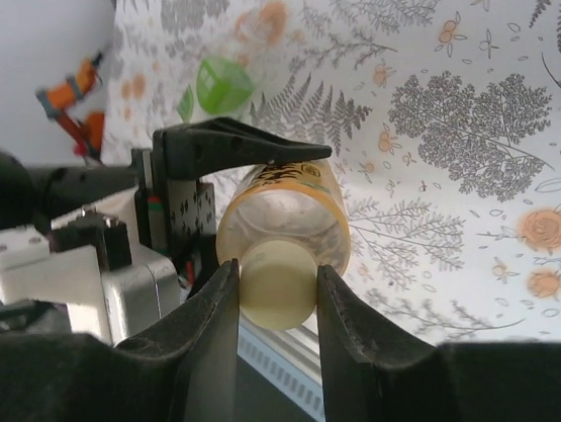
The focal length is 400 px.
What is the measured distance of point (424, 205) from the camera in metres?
0.331

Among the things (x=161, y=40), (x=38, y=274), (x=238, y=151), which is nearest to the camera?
(x=38, y=274)

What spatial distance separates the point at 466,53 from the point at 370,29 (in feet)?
0.298

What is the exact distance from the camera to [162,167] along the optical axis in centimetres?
18.0

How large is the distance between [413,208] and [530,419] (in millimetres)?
322

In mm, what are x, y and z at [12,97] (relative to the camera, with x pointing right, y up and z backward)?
(-437, 184, -651)

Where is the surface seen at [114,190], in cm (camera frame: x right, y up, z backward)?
(-8.8, 1.1, -21.1)

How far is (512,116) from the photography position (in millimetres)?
284

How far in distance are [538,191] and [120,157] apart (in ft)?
1.998

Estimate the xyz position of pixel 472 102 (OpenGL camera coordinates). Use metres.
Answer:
(0.147, 0.083, -0.302)

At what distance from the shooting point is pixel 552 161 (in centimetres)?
26.9

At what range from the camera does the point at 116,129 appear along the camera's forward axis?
0.681 m

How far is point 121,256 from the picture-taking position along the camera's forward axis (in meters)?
0.137

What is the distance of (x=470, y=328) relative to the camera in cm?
31.0

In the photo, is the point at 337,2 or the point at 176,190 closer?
the point at 176,190

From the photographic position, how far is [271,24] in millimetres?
433

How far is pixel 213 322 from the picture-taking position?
0.086 m

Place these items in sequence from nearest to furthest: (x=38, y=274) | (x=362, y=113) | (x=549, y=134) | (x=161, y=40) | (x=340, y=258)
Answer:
(x=38, y=274) → (x=340, y=258) → (x=549, y=134) → (x=362, y=113) → (x=161, y=40)

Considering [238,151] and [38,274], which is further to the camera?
[238,151]

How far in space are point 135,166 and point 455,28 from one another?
26.5 centimetres

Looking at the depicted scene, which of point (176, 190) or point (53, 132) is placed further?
point (53, 132)

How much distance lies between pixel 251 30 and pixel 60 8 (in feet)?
1.344
